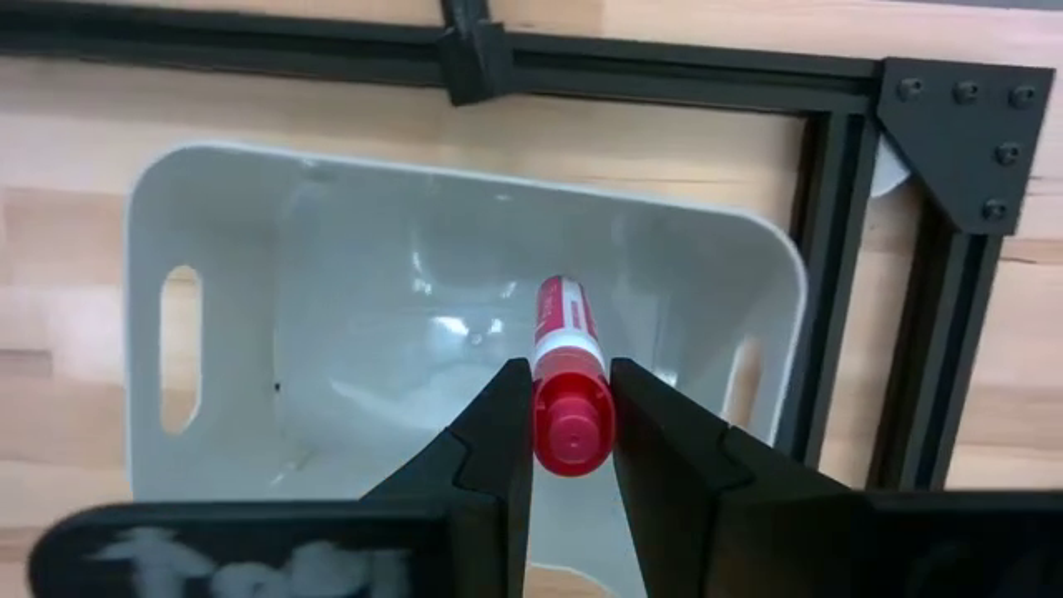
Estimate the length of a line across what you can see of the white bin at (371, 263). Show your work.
Real size ≈ 19.7 cm
Edges: (127, 322), (798, 322)
Apparent size = 798 − 127 = 671 px
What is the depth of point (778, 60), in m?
0.199
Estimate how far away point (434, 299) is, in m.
0.239
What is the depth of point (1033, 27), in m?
0.212
